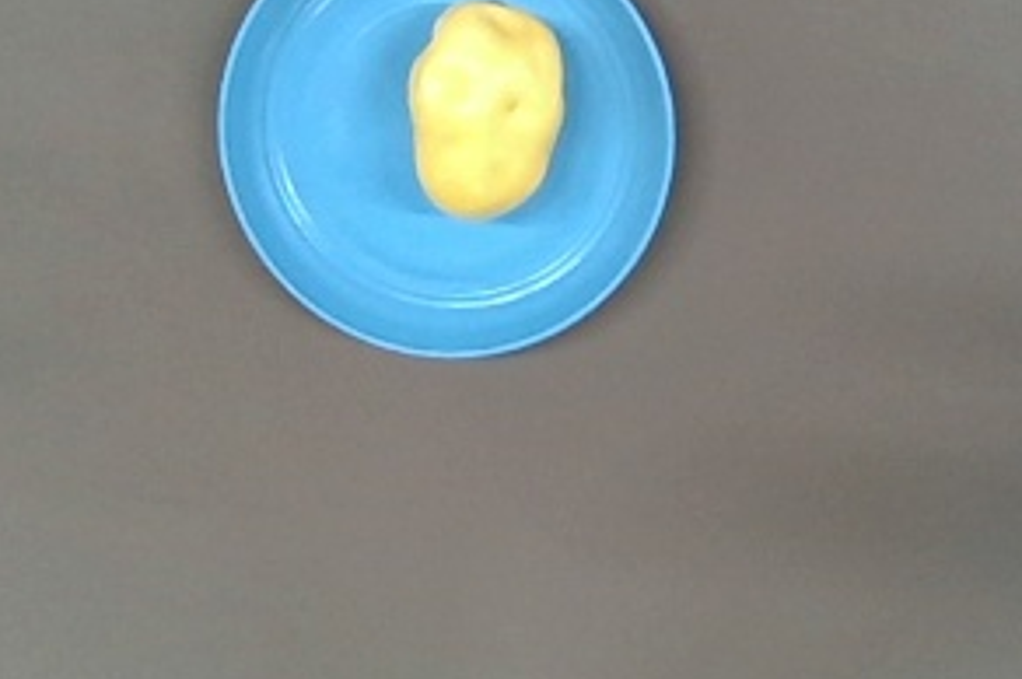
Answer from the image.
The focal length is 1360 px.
Is it a mistake to try to cover the yellow potato with a cloth cut exactly to the outline of the light-blue plate at (320, 148)? -> No
Sweeping your eyes across from the left edge, would the light-blue plate at (320, 148) be seen before or after the midpoint? -> Before
If each were laid down on its own shelf, which would need the longer shelf, the yellow potato or the light-blue plate at (320, 148)? -> The light-blue plate
Compared with the right side of the image, does the left side show less or more of the light-blue plate at (320, 148)? -> More
